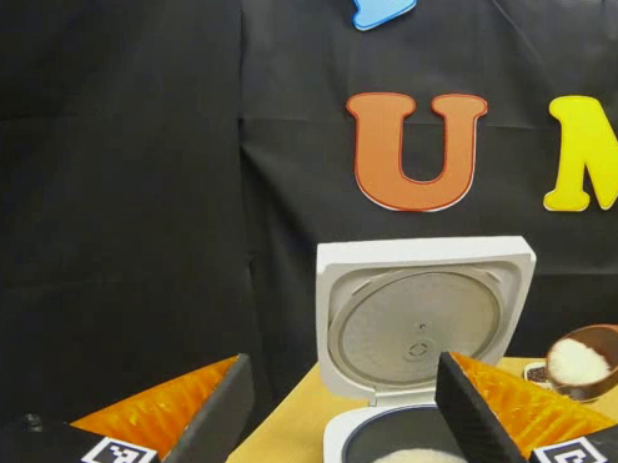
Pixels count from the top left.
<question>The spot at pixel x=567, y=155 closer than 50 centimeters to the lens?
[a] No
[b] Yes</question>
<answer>[a]</answer>
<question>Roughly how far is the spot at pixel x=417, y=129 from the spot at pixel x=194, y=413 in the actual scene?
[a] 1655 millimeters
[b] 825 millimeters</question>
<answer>[b]</answer>
